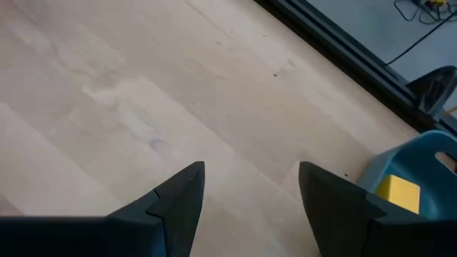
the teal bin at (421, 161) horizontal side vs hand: Right.
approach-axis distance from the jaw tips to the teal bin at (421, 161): 10.0 cm.
